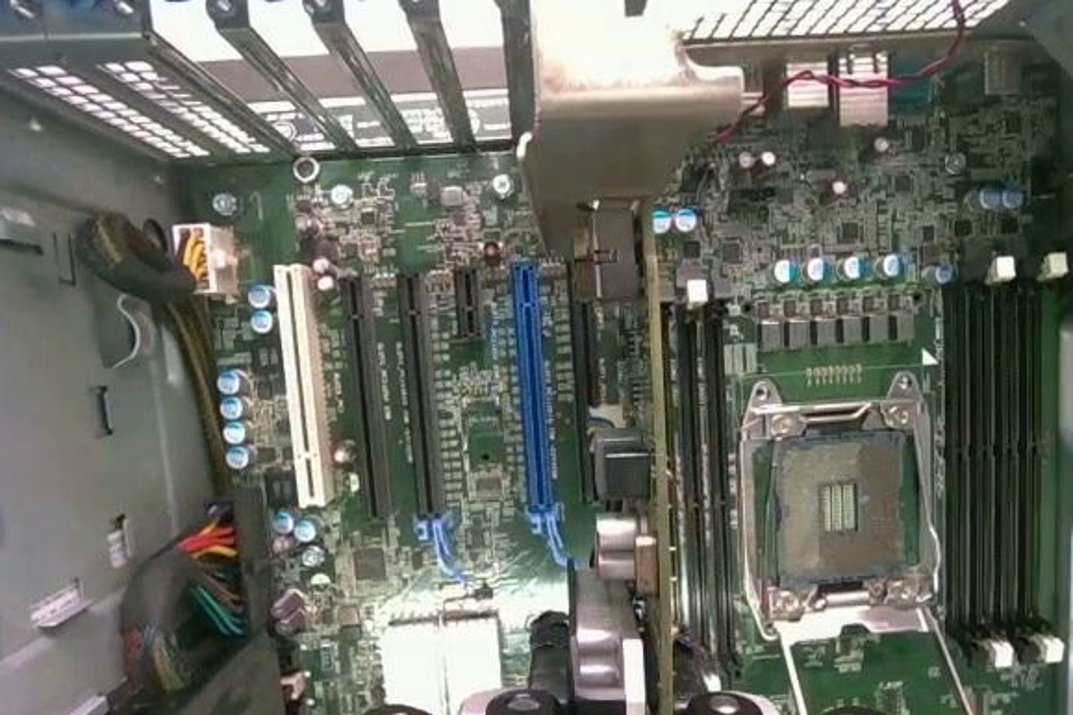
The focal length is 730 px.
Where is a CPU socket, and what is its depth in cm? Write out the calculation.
Pixel: (836, 473)
Endpoints: (830, 402), (843, 603)
Span in pixels = √((843 − 830)² + (603 − 402)²) = 201 px
Real span ≈ 7.9 cm
Distance from the camera = focal length × real span ÷ span in pixels = 730 × 7.9 ÷ 201 = 28.7 cm
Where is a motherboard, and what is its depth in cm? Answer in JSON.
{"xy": [423, 380], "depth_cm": 26.2}
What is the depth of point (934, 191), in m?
0.274
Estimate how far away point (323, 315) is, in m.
0.265
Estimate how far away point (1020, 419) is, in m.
0.283
